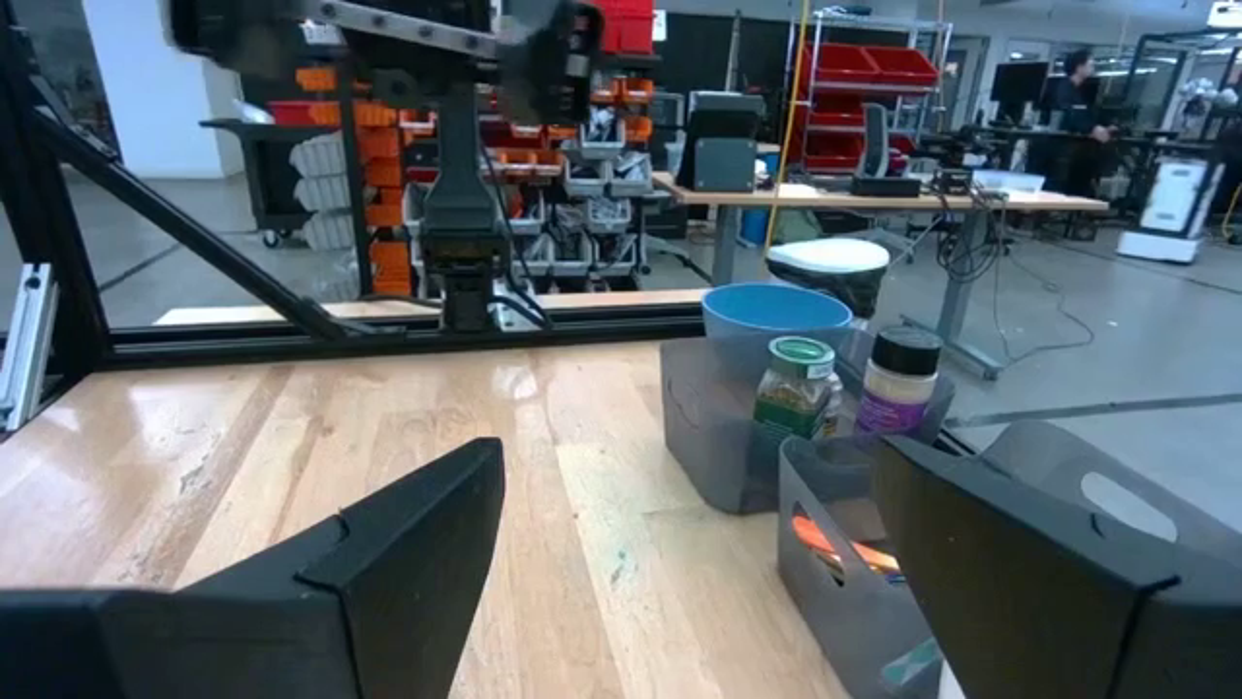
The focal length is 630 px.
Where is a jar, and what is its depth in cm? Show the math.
Pixel: (903, 366)
Edges: (864, 376), (934, 388)
Span in the image = sqrt((934 - 864)^2 + (388 - 376)^2) = 71 px
Physical span: about 4.8 cm
Depth = focal length * physical span / span in the image = 630 * 4.8 / 71 = 42.6 cm
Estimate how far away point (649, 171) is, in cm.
228.1
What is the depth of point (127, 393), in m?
0.56
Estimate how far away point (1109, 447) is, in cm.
221.5
